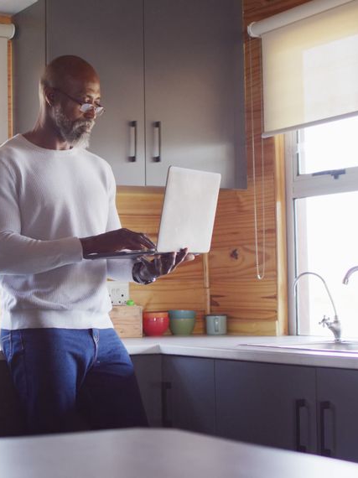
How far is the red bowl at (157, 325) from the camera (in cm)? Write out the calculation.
Opposite edges: (142, 324), (169, 324)
Real size ≈ 11.4 cm
Size in the image = 169 − 142 = 27 px
Focal length ≈ 860 px
Distance from the camera = focal length × real size ÷ size in the image = 860 × 11.4 ÷ 27 = 363.1 cm
